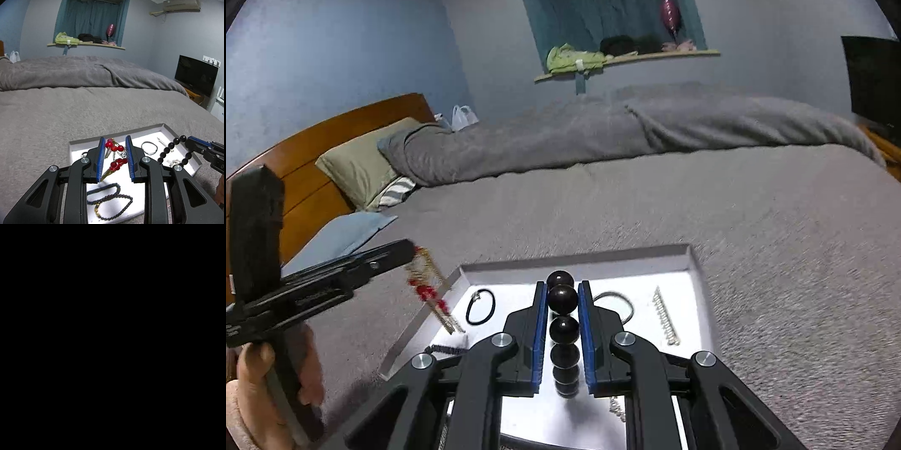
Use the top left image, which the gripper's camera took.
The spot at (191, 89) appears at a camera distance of 123.4 cm.
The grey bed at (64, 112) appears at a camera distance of 36.9 cm.
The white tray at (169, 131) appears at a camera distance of 29.3 cm.
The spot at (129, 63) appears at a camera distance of 121.0 cm.
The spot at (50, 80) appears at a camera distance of 54.0 cm.
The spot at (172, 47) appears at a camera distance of 157.1 cm.
